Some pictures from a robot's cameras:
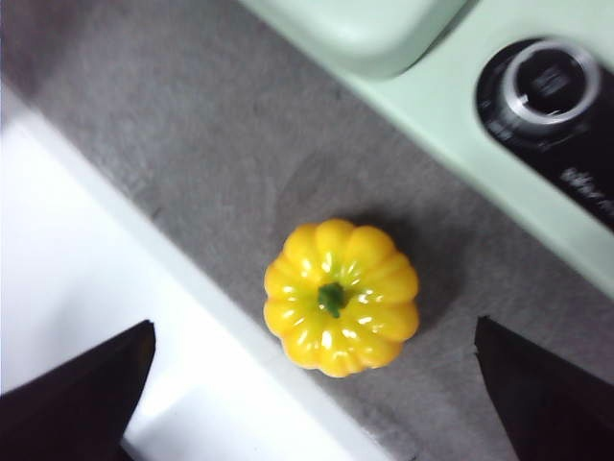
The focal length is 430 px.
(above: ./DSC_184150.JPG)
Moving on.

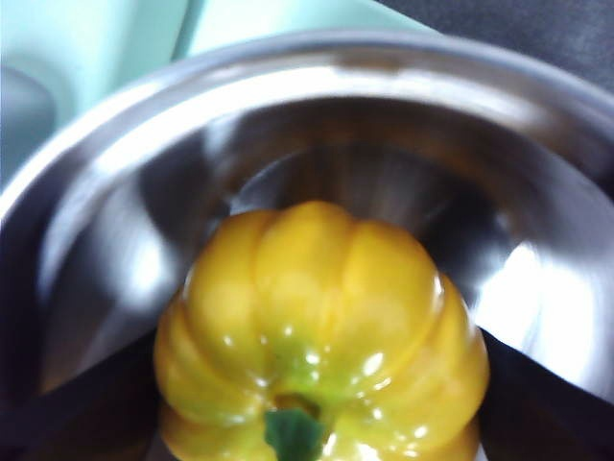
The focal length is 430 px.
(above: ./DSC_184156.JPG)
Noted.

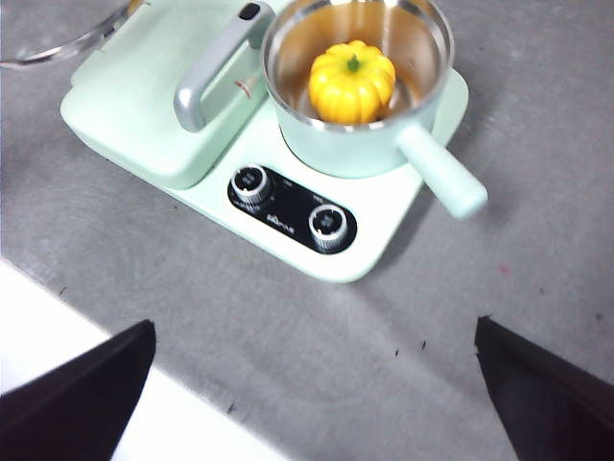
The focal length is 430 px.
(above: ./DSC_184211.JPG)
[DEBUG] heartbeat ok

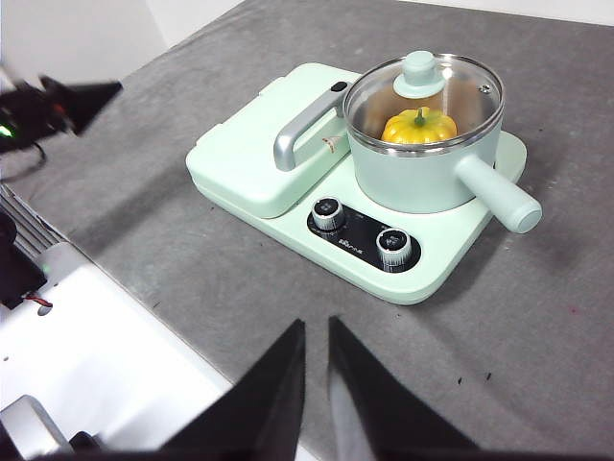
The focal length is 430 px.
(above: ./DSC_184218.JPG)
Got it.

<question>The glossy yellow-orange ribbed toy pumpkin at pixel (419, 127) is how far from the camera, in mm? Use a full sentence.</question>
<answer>The distance between the lens and the glossy yellow-orange ribbed toy pumpkin at pixel (419, 127) is 473 millimetres.</answer>
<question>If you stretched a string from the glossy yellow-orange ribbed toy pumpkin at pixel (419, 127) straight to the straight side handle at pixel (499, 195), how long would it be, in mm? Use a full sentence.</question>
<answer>The distance from the glossy yellow-orange ribbed toy pumpkin at pixel (419, 127) to the straight side handle at pixel (499, 195) is 137 millimetres.</answer>
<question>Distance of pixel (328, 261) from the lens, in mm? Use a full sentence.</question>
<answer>Relative to the camera, pixel (328, 261) sits at a depth of 447 millimetres.</answer>
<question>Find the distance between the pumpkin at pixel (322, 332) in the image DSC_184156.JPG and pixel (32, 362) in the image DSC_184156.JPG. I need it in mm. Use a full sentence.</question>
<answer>The straight-line distance between the pumpkin at pixel (322, 332) in the image DSC_184156.JPG and pixel (32, 362) in the image DSC_184156.JPG is 77 millimetres.</answer>
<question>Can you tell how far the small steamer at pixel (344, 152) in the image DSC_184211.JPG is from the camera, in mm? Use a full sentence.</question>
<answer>The small steamer at pixel (344, 152) in the image DSC_184211.JPG appears at a camera distance of 366 millimetres.</answer>
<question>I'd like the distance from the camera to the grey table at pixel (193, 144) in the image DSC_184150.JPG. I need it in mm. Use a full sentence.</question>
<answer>The grey table at pixel (193, 144) in the image DSC_184150.JPG sits 284 millimetres from the camera.</answer>
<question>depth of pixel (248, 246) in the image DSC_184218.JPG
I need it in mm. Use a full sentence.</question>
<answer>Pixel (248, 246) in the image DSC_184218.JPG sits 548 millimetres from the camera.</answer>
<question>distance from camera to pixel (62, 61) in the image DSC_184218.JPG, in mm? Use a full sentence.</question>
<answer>The depth of pixel (62, 61) in the image DSC_184218.JPG is 1400 millimetres.</answer>
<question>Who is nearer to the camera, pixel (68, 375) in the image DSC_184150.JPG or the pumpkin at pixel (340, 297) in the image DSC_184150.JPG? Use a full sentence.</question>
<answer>Of the two, pixel (68, 375) in the image DSC_184150.JPG and the pumpkin at pixel (340, 297) in the image DSC_184150.JPG, the one nearest the camera is pixel (68, 375) in the image DSC_184150.JPG.</answer>
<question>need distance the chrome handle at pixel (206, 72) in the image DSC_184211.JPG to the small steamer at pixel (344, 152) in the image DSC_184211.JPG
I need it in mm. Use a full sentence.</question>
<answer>The distance separating the chrome handle at pixel (206, 72) in the image DSC_184211.JPG and the small steamer at pixel (344, 152) in the image DSC_184211.JPG is roughly 141 millimetres.</answer>
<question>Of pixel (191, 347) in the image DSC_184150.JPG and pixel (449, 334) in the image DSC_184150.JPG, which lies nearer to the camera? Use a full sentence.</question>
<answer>From the camera's viewpoint, the closer of pixel (191, 347) in the image DSC_184150.JPG and pixel (449, 334) in the image DSC_184150.JPG is pixel (449, 334) in the image DSC_184150.JPG.</answer>
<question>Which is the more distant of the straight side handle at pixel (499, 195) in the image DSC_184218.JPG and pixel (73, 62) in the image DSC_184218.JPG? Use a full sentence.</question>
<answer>Comparing the straight side handle at pixel (499, 195) in the image DSC_184218.JPG with pixel (73, 62) in the image DSC_184218.JPG, the object at greater depth is pixel (73, 62) in the image DSC_184218.JPG.</answer>
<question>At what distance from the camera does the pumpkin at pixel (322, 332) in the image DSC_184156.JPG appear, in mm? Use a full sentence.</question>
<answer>In camera coordinates, the pumpkin at pixel (322, 332) in the image DSC_184156.JPG has a depth of 74 millimetres.</answer>
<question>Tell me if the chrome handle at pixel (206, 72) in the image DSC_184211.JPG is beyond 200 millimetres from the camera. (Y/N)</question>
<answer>Y.</answer>
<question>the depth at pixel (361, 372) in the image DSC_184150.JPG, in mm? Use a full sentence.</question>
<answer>The range from the camera to pixel (361, 372) in the image DSC_184150.JPG is 255 millimetres.</answer>
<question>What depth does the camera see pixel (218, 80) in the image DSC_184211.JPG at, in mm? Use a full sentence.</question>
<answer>From where the picture was taken, pixel (218, 80) in the image DSC_184211.JPG is about 398 millimetres away.</answer>
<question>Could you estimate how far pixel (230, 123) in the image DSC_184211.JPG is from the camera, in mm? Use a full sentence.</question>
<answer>The estimated depth of pixel (230, 123) in the image DSC_184211.JPG from the camera is 419 millimetres.</answer>
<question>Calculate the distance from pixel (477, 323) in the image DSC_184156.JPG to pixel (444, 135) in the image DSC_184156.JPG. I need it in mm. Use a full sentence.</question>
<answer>The segment joining pixel (477, 323) in the image DSC_184156.JPG and pixel (444, 135) in the image DSC_184156.JPG has a length of 66 millimetres.</answer>
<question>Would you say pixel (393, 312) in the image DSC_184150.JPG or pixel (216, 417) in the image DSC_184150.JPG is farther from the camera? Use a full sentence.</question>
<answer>Between pixel (393, 312) in the image DSC_184150.JPG and pixel (216, 417) in the image DSC_184150.JPG, the greater distance from the camera belongs to pixel (216, 417) in the image DSC_184150.JPG.</answer>
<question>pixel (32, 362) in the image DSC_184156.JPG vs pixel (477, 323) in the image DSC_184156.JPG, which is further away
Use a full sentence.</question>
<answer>Of pixel (32, 362) in the image DSC_184156.JPG and pixel (477, 323) in the image DSC_184156.JPG, the more distant from the viewpoint is pixel (477, 323) in the image DSC_184156.JPG.</answer>
